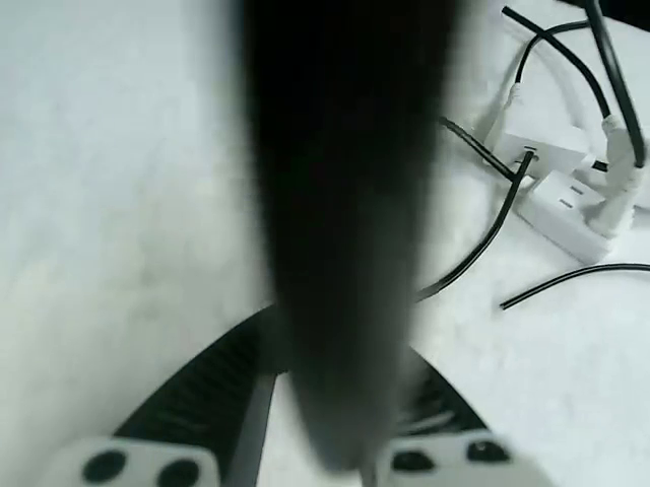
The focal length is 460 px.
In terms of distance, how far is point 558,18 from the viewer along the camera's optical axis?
336 millimetres

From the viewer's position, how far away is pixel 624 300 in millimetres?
233

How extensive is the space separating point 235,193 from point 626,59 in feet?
0.940

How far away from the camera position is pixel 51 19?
0.327m

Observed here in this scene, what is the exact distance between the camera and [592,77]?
295mm

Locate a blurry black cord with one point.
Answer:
(345,203)

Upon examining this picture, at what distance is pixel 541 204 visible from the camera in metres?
0.239

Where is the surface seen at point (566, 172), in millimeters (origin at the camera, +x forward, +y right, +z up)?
(256, 136, 35)

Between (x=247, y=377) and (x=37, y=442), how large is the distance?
14.6 cm

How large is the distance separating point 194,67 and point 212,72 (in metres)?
0.013

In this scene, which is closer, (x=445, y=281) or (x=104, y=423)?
(x=104, y=423)

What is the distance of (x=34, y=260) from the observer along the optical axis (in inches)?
9.03

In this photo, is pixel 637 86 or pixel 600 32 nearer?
pixel 600 32

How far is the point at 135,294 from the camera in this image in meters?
0.224

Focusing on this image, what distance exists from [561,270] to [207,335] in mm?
180

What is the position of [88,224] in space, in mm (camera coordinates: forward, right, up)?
(241, -120, 6)

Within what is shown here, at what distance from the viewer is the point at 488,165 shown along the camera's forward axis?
0.876ft
